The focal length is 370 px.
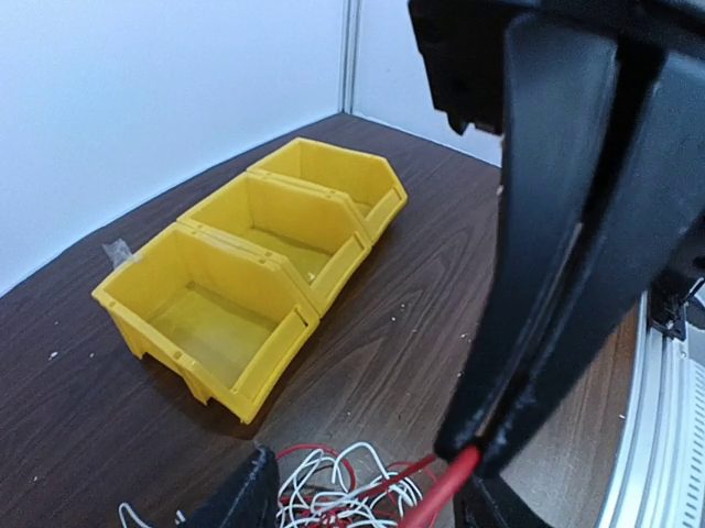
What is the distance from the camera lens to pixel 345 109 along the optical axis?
0.858 metres

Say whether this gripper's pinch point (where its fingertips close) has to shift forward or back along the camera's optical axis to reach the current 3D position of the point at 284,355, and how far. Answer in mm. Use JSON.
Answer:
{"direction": "forward", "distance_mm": 211}

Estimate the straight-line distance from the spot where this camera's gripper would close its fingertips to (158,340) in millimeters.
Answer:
219

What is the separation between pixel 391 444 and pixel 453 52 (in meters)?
0.287

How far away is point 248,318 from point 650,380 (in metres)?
0.464

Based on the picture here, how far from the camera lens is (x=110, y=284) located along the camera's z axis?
0.282 meters

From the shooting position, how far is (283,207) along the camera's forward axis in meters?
0.431

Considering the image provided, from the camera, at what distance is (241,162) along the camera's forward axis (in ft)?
2.007

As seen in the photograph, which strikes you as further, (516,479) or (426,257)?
(426,257)

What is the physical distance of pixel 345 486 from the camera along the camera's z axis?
25.7 cm

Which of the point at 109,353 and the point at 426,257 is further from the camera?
the point at 426,257

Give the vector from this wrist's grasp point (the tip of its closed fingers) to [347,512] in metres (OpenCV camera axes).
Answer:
(-0.012, 0.126, 0.148)

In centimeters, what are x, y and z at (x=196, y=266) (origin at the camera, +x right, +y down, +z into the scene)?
(-17.6, -0.9, 36.9)

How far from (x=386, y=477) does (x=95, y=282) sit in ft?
1.324

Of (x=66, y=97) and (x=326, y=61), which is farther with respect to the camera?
(x=326, y=61)

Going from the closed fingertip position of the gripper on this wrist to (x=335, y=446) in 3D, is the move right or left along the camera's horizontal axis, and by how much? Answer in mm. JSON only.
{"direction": "left", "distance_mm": 23}

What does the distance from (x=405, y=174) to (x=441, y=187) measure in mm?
65

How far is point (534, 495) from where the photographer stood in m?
0.252

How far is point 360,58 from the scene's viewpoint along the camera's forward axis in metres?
0.771

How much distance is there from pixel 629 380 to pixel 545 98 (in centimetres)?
42.6

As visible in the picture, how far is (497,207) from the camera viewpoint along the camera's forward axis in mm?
563

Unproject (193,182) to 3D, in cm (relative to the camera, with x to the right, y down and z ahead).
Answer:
(-27.7, -15.4, 55.6)

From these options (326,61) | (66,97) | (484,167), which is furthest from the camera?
(326,61)

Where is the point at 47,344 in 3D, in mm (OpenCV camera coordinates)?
(-354, 79, 311)

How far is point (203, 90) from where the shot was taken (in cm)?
53.6

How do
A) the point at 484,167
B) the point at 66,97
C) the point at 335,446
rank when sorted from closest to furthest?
1. the point at 335,446
2. the point at 66,97
3. the point at 484,167

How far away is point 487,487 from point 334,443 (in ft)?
0.786
